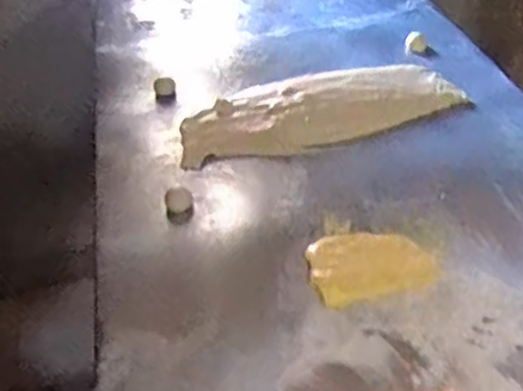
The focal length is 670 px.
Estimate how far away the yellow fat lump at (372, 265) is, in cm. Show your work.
Edges: (310, 284), (434, 254)
Real size ~ 13.9 cm
Size in pixels = sqrt((434 - 310)**2 + (284 - 254)**2) = 128 px
Depth = focal length * real size / size in pixels = 670 * 13.9 / 128 = 72.8 cm
